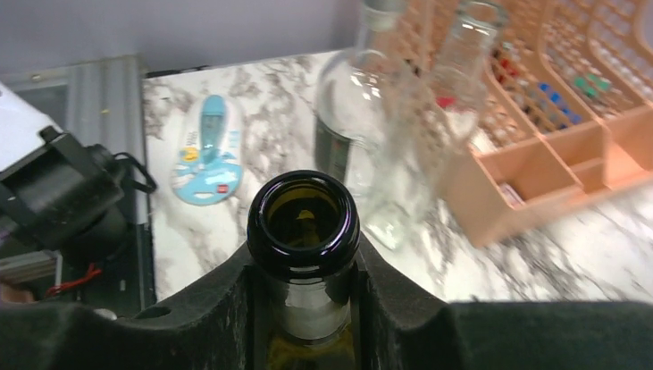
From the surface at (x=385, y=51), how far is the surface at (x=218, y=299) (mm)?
The distance is about 277 mm.
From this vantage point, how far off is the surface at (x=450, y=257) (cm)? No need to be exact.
That's 41 cm.
